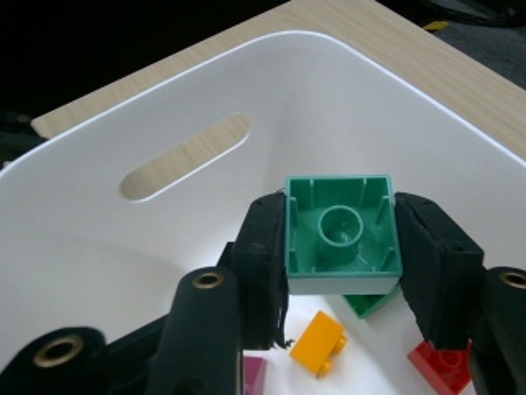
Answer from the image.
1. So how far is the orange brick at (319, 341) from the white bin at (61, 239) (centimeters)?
approximately 14.7 cm
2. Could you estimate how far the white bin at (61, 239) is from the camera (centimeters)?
approximately 17.3 cm
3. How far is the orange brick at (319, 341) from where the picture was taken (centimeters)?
approximately 21.1 cm
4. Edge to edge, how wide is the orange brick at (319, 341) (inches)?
approximately 1.2 in
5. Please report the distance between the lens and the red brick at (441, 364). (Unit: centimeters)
approximately 20.5 cm
